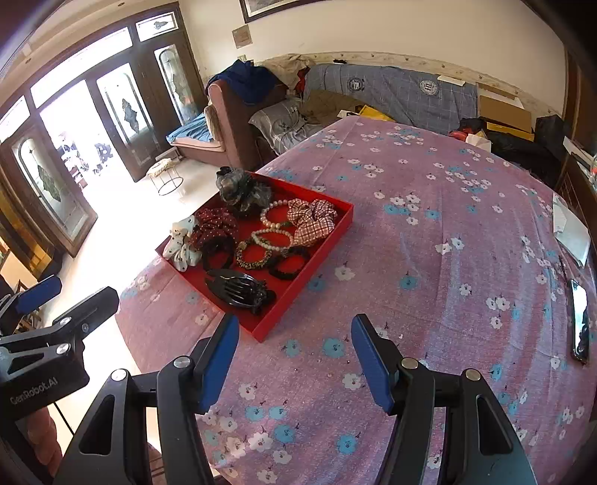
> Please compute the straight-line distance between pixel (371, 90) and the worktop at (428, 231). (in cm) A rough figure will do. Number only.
156
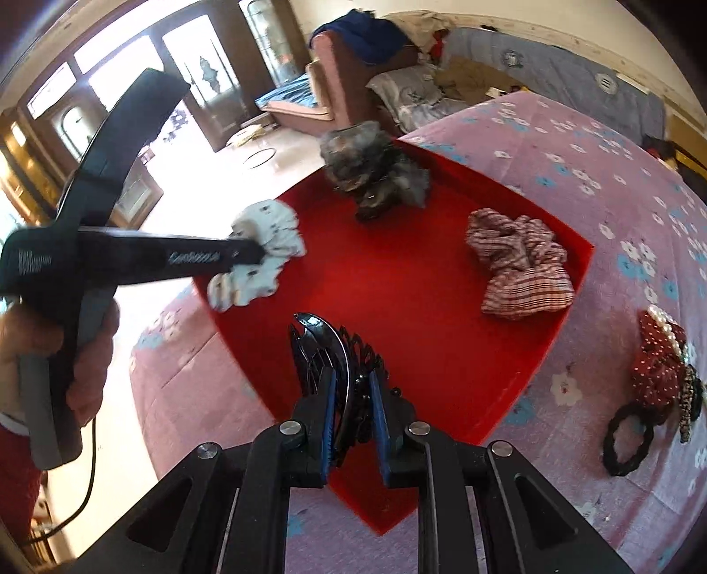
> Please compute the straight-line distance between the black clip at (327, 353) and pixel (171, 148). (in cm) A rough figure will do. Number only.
420
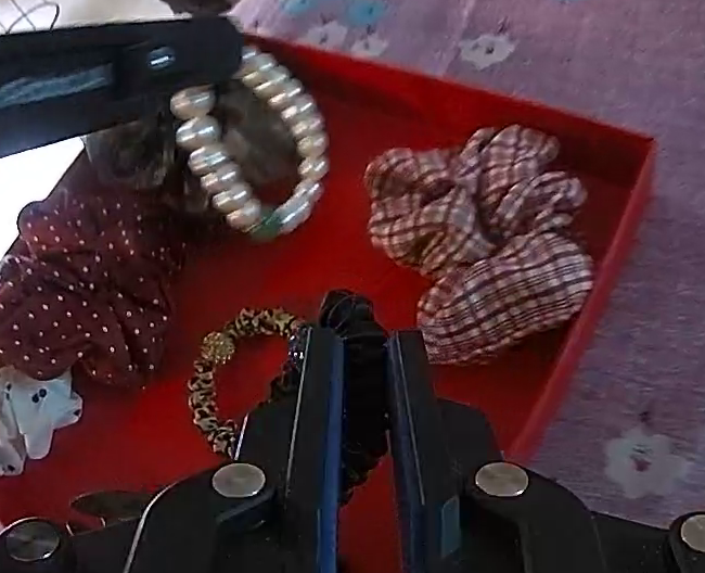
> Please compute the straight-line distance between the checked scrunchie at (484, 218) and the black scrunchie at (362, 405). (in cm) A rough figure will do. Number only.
11
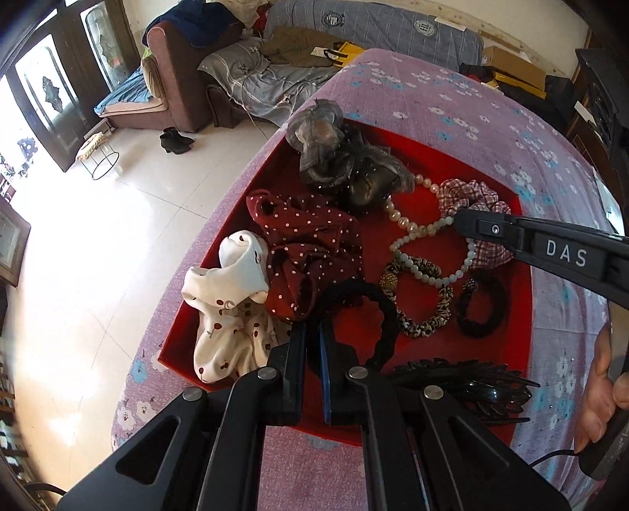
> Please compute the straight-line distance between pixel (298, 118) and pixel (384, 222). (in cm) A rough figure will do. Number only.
10
